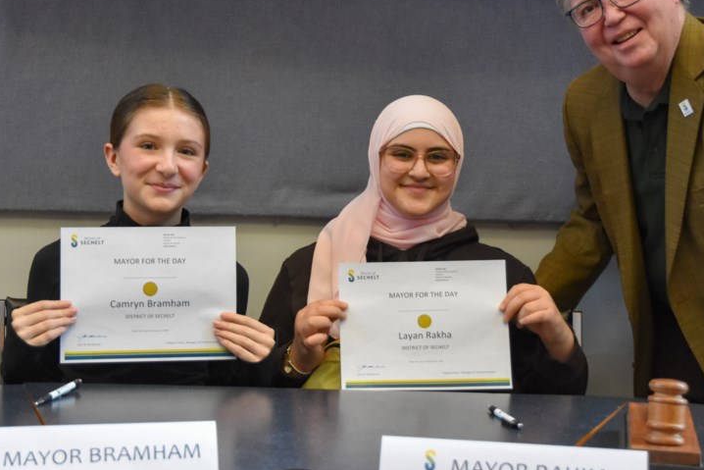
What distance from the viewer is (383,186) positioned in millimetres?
2658

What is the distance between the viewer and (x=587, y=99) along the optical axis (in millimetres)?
2793

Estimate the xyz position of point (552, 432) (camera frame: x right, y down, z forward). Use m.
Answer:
(0.35, 0.35, 1.77)

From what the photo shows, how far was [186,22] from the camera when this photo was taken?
3206 millimetres

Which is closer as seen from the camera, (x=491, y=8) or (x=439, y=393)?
(x=439, y=393)

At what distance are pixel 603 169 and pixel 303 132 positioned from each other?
3.28 ft

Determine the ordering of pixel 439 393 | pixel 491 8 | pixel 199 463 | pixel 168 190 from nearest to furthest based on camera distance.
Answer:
pixel 199 463 → pixel 439 393 → pixel 168 190 → pixel 491 8

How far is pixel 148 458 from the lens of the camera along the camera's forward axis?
1.39 m

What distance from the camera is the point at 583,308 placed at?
330 cm

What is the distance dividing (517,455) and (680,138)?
142 centimetres

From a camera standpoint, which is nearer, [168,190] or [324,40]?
[168,190]

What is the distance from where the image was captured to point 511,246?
3303 millimetres

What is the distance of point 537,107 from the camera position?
10.6ft

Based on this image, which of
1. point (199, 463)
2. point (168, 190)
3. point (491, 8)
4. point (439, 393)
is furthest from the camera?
point (491, 8)

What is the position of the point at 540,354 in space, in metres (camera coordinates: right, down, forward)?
(0.45, 0.29, 2.40)

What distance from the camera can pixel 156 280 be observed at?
6.95ft

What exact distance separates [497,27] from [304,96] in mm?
659

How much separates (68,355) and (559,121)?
1.80m

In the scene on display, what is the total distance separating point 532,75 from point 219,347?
1572 millimetres

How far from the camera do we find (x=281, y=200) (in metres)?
3.25

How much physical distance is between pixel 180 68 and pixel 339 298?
4.44 ft

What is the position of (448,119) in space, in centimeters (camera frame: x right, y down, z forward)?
(26, -31, 266)

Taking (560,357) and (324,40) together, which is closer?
(560,357)
